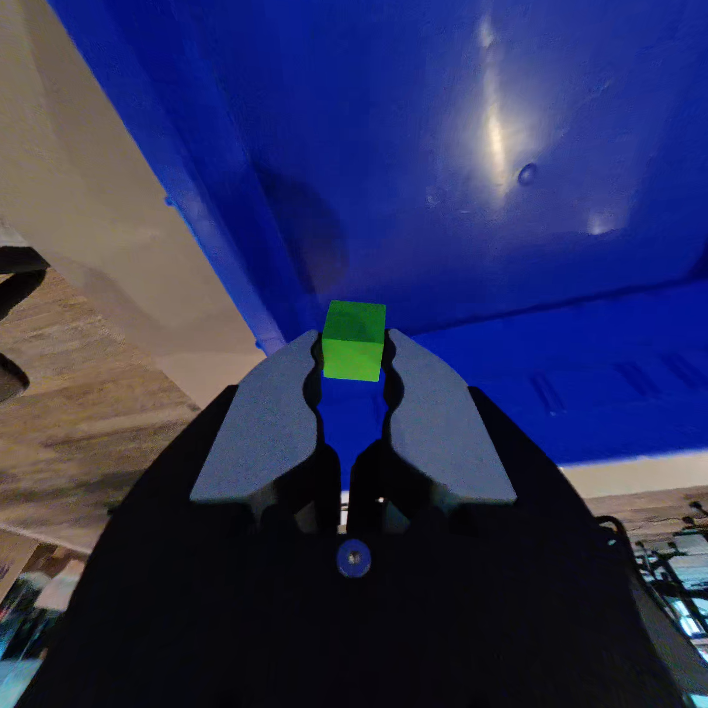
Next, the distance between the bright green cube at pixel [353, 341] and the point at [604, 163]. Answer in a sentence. Going straight from the bright green cube at pixel [353, 341] to the point at [604, 163] covers 15.4 centimeters.
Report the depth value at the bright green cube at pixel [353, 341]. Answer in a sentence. The distance between the lens and the bright green cube at pixel [353, 341] is 11.7 centimeters.
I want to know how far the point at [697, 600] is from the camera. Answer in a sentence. The point at [697, 600] lies at roughly 338.6 centimeters from the camera.
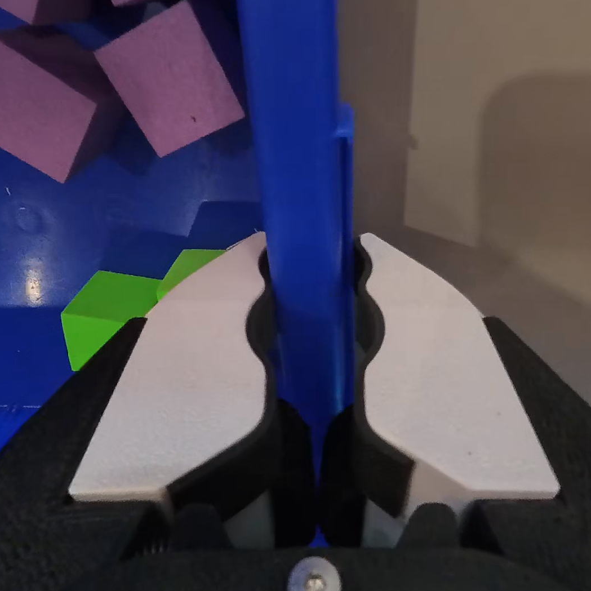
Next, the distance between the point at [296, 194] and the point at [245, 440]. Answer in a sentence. Going straight from the point at [296, 194] to the point at [245, 440] covers 4.7 centimeters.
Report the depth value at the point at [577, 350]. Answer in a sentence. The distance between the lens and the point at [577, 350] is 16.7 centimeters.
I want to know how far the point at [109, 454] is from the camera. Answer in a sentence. The point at [109, 454] lies at roughly 7.0 centimeters from the camera.
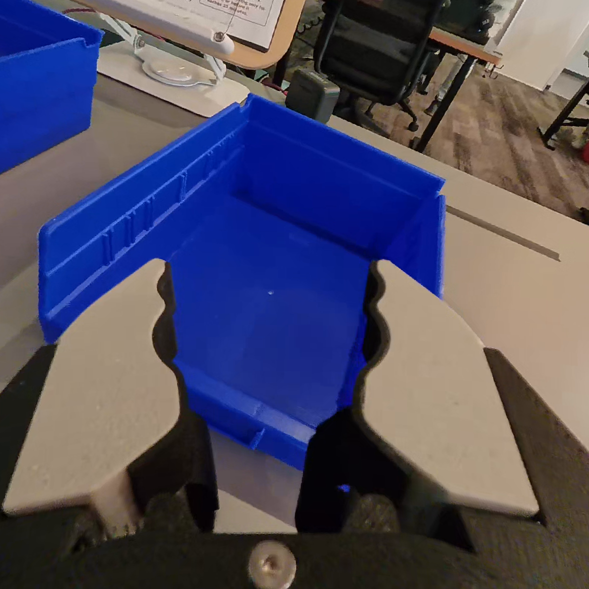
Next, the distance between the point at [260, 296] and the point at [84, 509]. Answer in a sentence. Going straight from the point at [260, 296] to the point at [84, 509] covers 29.6 centimeters.
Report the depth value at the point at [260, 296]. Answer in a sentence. The distance between the lens and the point at [260, 296] is 35.3 centimeters.
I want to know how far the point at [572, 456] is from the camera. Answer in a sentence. The point at [572, 456] lies at roughly 7.1 centimeters from the camera.
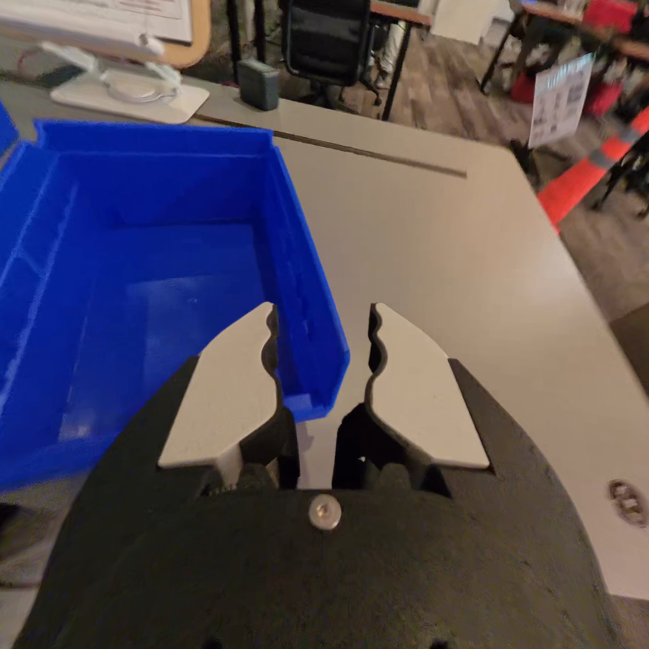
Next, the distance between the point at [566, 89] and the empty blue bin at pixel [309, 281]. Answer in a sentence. Going straight from the point at [566, 89] to the empty blue bin at pixel [309, 281] covers 274.4 centimeters.
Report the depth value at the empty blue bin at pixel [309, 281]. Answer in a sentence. The distance between the lens and the empty blue bin at pixel [309, 281] is 21.2 centimeters.
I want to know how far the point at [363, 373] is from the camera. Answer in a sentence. The point at [363, 373] lies at roughly 26.9 centimeters from the camera.
